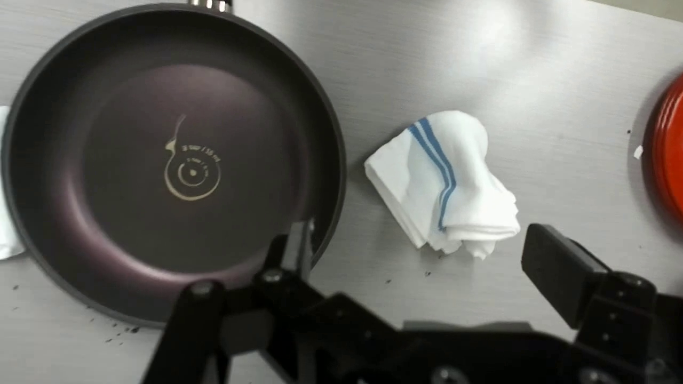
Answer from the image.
Is the camera more than 0.8 metres away from pixel 177,83? Answer: no
Measure pixel 381,65 to pixel 545,74, straight line. Answer: Approximately 0.207 metres.
Pixel 21,313 closer than 0.2 metres to the lens? Answer: no
So how far away from us is pixel 657,229 in this picture? Answer: Estimated at 0.518 metres.
Of pixel 80,84 and pixel 545,74, which sits deeper in the scene? Answer: Pixel 545,74, by depth.
For this image, determine the depth of pixel 85,77. Answer: Roughly 0.395 metres from the viewpoint.
distance camera pixel 381,65 Answer: About 0.452 metres from the camera.
